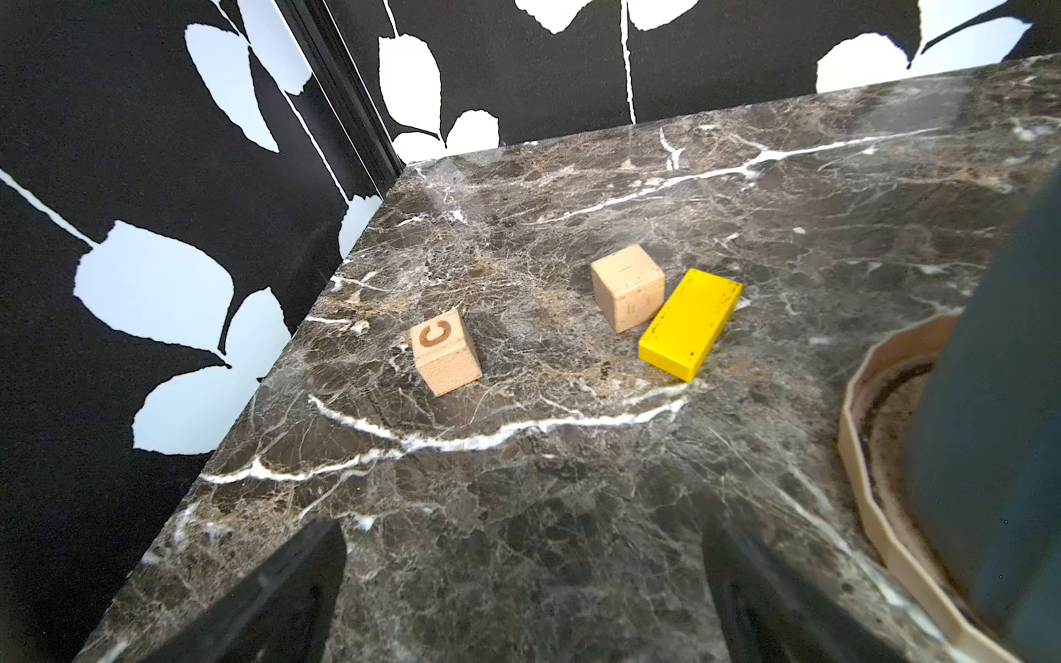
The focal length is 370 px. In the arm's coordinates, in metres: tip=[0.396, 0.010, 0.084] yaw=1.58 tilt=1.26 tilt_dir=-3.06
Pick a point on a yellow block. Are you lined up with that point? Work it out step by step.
Yellow block: pixel (683, 332)
Where the gripper would land if lowered straight down: (562, 592)
Gap right in the picture ≈ 0.072 m
Gap up in the picture ≈ 0.094 m
Picture right, in the arm's axes = (cos(yaw), sin(yaw)) = (cos(1.58), sin(1.58)) = (-0.009, 1.000)
Picture up, in the arm's axes = (-sin(yaw), cos(yaw)) = (-1.000, -0.009)
Move = gap right * picture right + gap up * picture up = 0.072 * (-0.009, 1.000) + 0.094 * (-1.000, -0.009) = (-0.095, 0.071) m
Goal = tip + move = (0.396, 0.010) + (-0.095, 0.071) = (0.301, 0.081) m
Distance to move = sqrt((-0.095)^2 + 0.071^2) = 0.119 m
Lined up (within 0.02 m)? 0.119 >= 0.02, so no
